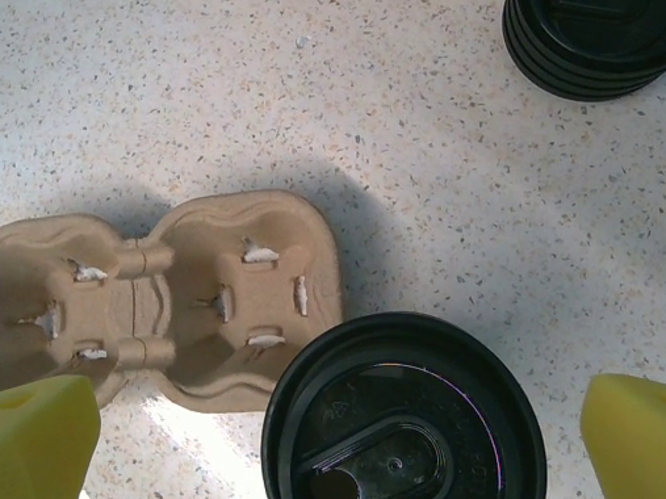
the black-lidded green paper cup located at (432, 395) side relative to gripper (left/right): right
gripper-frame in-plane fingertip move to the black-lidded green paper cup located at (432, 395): right by 3 cm and down by 5 cm
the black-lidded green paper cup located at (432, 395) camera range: 15 cm
